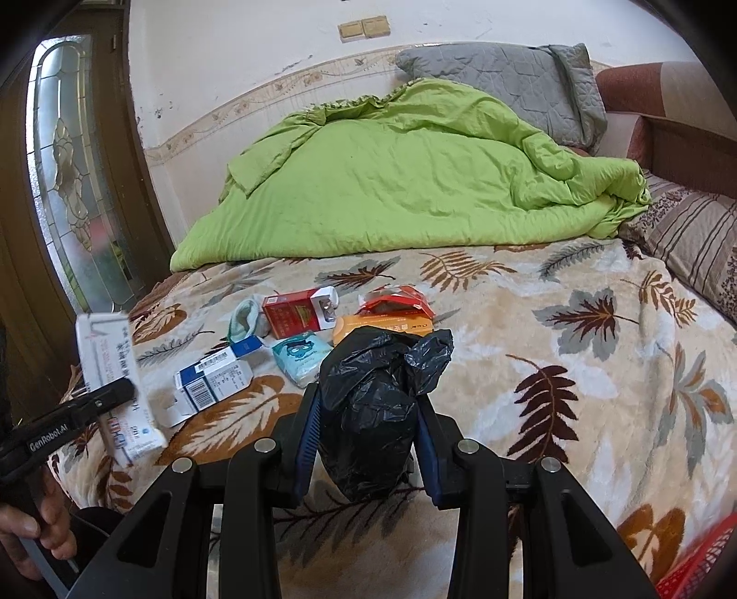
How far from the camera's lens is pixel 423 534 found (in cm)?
13.4

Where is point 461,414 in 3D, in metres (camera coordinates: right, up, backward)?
(0.077, -0.075, -0.204)

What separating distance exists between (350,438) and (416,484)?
0.334 feet

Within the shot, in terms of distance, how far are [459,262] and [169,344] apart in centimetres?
51.1

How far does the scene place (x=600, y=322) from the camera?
24.7 centimetres

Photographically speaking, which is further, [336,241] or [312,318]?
[336,241]

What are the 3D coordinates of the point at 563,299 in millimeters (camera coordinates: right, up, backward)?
(261, 25, -302)

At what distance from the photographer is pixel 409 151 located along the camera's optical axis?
0.587m

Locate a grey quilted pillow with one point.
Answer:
(515,87)

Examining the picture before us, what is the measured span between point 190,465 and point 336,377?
61 millimetres

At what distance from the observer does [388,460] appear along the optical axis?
10.3 cm

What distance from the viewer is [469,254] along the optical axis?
0.466 metres

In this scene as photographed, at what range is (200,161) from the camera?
913 mm

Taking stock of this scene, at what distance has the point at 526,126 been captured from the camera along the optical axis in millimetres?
472

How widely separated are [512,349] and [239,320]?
1.001 ft

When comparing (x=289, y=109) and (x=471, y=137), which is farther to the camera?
(x=289, y=109)

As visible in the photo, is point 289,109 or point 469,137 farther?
point 289,109

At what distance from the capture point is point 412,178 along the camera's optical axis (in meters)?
0.567
